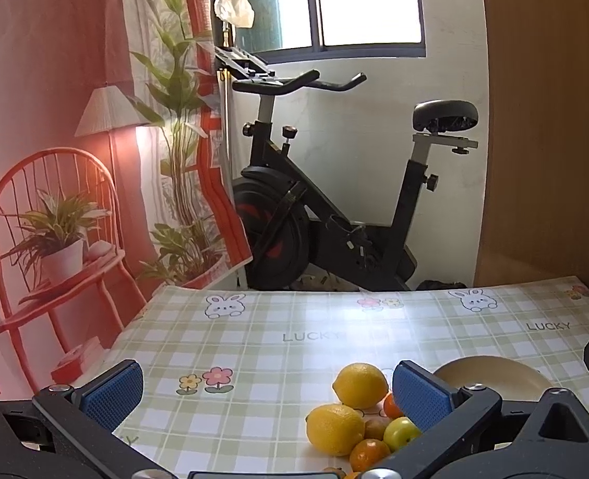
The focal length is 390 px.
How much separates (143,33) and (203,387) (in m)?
1.000

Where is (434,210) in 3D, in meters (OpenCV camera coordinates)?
(0.569, -0.125, 1.519)

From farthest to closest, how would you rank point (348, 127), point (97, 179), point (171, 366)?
point (348, 127) > point (97, 179) > point (171, 366)

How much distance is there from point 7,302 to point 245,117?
1257 millimetres

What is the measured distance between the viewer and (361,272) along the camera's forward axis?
138.8 cm

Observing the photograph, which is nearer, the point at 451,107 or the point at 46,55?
the point at 46,55

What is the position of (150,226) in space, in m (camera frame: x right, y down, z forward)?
(-0.449, -0.044, 1.167)

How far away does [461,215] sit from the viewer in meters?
1.484

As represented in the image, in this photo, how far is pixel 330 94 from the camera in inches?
59.59

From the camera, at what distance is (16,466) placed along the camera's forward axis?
0.163ft

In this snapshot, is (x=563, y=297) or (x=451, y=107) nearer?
(x=563, y=297)

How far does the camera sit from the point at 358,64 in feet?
4.600

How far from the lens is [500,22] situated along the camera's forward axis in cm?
63.9

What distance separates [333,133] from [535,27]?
40.64 inches

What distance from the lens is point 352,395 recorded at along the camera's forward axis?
1.391ft

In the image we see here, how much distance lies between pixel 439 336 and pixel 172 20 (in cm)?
116.3

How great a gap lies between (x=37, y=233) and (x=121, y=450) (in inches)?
36.06

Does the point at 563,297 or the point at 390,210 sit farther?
the point at 390,210

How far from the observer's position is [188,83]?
45.98 inches

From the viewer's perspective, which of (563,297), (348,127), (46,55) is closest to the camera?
(563,297)

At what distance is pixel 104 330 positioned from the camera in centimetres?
100.1

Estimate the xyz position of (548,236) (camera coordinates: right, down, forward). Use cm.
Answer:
(56.5, -1.9, 73.5)

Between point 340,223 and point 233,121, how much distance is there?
2.719ft
